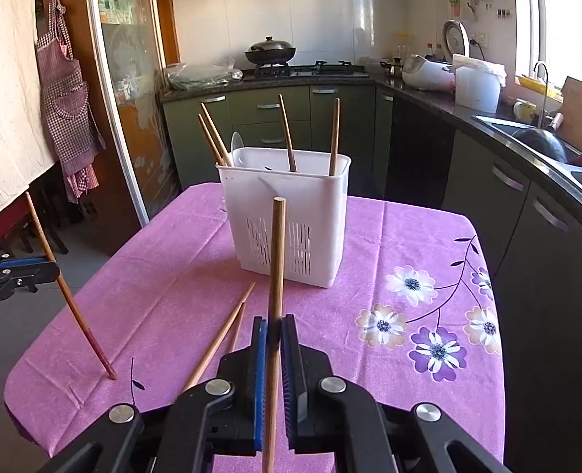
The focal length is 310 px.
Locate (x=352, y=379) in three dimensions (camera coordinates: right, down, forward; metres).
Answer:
(0.063, 0.141, 0.277)

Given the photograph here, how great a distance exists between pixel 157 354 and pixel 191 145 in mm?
1684

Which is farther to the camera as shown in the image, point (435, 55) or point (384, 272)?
point (435, 55)

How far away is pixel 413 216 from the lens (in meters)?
0.511

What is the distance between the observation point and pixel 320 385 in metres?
0.079

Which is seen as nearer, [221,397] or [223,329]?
[221,397]

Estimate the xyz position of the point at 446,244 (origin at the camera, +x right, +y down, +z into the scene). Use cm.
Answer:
(24.9, 1.0, 44.6)

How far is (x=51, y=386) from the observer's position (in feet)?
0.828

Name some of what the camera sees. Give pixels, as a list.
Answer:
- lighter chopstick (276,274)

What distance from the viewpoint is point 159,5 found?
1.448 meters

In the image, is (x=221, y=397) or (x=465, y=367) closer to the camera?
(x=221, y=397)

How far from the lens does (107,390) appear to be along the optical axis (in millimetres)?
261

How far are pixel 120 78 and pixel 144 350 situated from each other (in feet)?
4.486

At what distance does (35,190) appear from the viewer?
150.6 centimetres

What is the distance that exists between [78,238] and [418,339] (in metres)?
2.218

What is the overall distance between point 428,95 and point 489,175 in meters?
0.620

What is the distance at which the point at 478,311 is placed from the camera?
0.332 meters

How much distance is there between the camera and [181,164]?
6.036 feet
